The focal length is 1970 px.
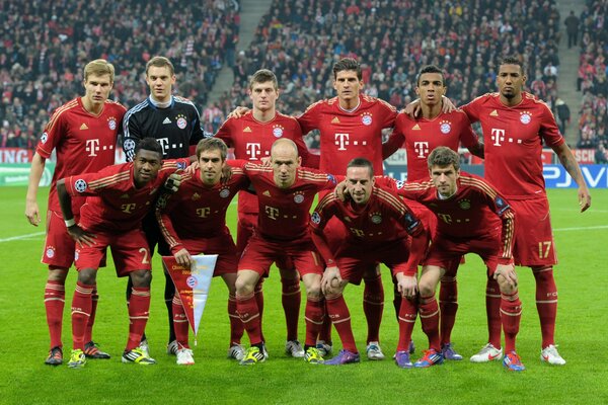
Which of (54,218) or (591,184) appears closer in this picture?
(54,218)

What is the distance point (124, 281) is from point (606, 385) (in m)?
11.8

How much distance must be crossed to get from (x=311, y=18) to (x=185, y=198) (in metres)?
60.7

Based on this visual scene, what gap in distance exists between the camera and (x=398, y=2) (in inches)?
2960

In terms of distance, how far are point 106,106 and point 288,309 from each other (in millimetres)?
2286

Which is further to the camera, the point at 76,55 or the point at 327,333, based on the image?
the point at 76,55

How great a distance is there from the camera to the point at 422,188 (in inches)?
600

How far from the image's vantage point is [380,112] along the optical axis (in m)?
17.2

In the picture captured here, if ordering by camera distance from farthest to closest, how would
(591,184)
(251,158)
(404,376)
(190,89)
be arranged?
(190,89) > (591,184) > (251,158) > (404,376)

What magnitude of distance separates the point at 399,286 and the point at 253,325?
4.01 ft

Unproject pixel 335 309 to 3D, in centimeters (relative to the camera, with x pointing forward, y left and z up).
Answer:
(1572, -25, -85)

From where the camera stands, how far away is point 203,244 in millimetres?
16266

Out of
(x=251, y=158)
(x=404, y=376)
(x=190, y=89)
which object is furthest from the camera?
(x=190, y=89)

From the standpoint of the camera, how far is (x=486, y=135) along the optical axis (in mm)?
16219

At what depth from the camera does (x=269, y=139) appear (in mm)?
17250

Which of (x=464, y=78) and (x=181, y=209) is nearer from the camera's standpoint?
(x=181, y=209)

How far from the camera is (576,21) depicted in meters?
71.8

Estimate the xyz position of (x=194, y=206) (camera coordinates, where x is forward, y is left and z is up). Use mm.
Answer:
(15891, 885, -29)

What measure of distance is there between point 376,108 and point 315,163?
0.95m

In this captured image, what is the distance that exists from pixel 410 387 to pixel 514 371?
129cm

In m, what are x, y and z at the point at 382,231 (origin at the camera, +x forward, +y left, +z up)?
(15.77, -0.63, -0.23)

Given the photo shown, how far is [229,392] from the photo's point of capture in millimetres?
13602

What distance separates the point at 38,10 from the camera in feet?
249
